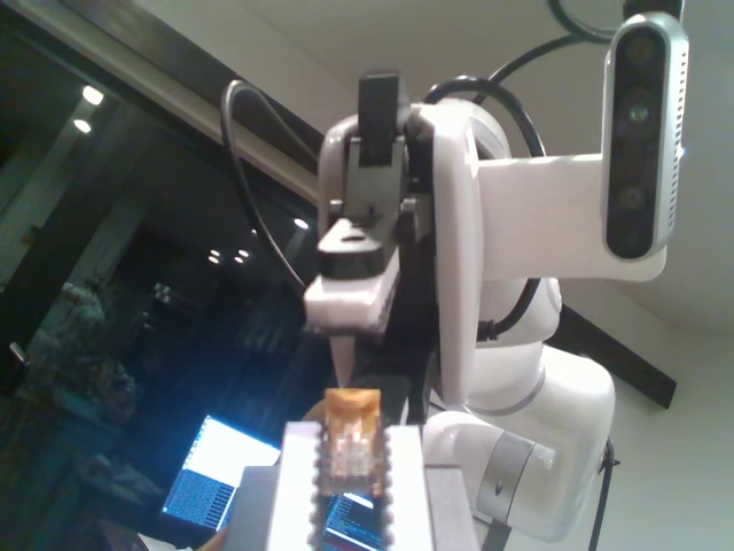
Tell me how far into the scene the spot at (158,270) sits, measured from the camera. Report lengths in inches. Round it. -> Roughly 119 in
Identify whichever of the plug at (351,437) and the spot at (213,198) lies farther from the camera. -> The spot at (213,198)
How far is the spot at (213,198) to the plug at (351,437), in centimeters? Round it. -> Roughly 313 cm
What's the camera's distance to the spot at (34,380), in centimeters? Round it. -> Roughly 273 cm
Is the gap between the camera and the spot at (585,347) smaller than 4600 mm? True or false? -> True
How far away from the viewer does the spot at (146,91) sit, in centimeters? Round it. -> Roughly 272 cm
